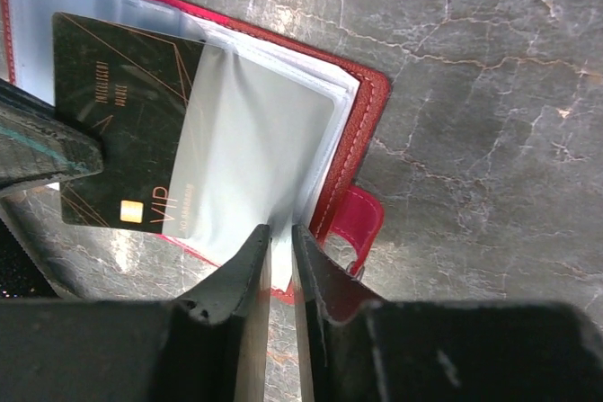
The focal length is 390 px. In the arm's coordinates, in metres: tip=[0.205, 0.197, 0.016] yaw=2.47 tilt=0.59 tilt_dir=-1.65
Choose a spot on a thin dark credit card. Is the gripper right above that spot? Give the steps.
Thin dark credit card: at (123, 67)
Going straight down, the gripper lands at: (287, 224)
Offset right in the picture: about -0.053 m
Offset up in the picture: about 0.060 m
Picture right, in the arm's axes = (cos(yaw), sin(yaw)) = (cos(2.47), sin(2.47)) = (-0.783, 0.622)
Picture up, in the arm's axes = (-sin(yaw), cos(yaw)) = (-0.622, -0.783)
Move = offset right * picture right + offset up * picture up = -0.053 * (-0.783, 0.622) + 0.060 * (-0.622, -0.783) = (0.004, -0.080) m
Target = tip + move = (0.205, 0.197) + (0.004, -0.080) = (0.209, 0.117) m
Length of the move = sqrt(0.004^2 + (-0.080)^2) = 0.080 m
Lined up (within 0.02 m)? 0.080 >= 0.02, so no
